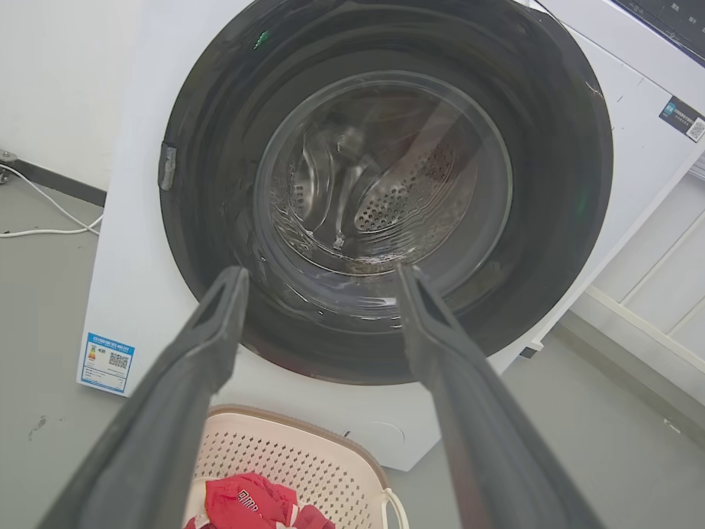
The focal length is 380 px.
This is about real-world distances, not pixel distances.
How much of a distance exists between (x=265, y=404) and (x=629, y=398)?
1.580 meters

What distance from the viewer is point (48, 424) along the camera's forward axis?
0.536 m

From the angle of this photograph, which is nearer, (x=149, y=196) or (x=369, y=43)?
(x=369, y=43)

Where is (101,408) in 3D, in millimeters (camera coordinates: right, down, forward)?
(-411, 237, 590)

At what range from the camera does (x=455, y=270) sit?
530mm

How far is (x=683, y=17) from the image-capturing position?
15.04 inches

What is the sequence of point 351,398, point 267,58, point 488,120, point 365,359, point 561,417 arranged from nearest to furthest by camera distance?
point 267,58 → point 488,120 → point 365,359 → point 351,398 → point 561,417

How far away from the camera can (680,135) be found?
0.435 m

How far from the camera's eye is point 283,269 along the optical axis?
1.683 ft

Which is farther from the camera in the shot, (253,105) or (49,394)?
(49,394)

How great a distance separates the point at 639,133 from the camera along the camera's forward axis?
0.430 metres

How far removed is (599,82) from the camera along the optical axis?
0.401 m

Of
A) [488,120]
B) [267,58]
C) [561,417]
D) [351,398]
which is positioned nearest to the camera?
[267,58]

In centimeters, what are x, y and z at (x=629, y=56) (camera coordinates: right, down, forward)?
(28.9, -21.8, 39.2)

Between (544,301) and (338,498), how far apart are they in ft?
1.393

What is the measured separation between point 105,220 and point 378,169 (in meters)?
0.344

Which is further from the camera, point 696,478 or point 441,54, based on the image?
point 696,478

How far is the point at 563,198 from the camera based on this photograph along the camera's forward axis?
0.424 metres

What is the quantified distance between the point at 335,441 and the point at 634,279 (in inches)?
70.06

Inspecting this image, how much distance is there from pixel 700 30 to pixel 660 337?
1.745 m

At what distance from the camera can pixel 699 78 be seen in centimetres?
40.9

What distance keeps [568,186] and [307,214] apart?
30.8 centimetres

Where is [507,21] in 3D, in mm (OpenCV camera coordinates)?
(140, -219, 337)
